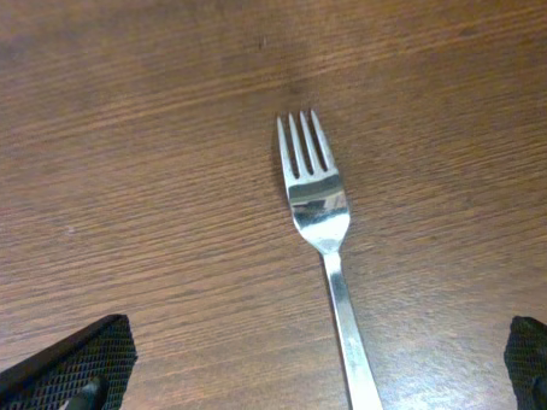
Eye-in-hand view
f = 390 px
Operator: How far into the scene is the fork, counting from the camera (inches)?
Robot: Approximately 6.9 inches
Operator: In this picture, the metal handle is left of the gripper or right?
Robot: Right
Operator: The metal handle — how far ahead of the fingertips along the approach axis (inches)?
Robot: Approximately 2.5 inches
